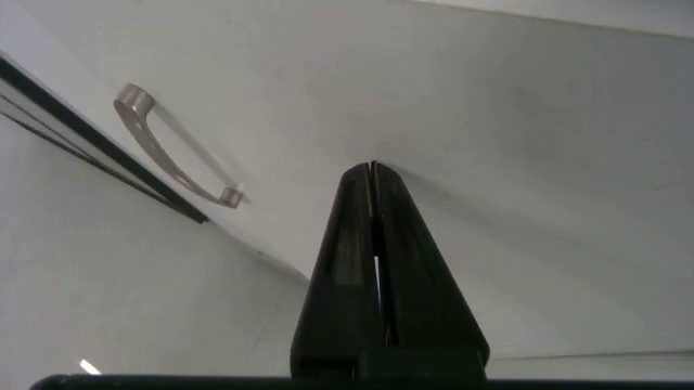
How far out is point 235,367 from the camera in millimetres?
839

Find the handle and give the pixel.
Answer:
(159,155)
